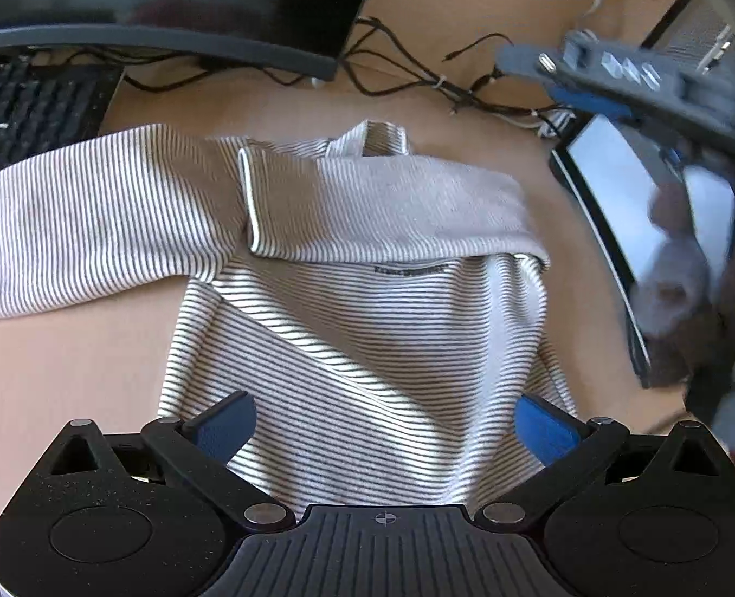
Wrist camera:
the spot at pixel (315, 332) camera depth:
23.6 centimeters
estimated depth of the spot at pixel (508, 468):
23.8 centimeters
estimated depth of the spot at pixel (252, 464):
19.0 centimeters
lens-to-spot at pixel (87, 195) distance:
21.0 centimeters
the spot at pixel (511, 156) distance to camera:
49.0 centimeters
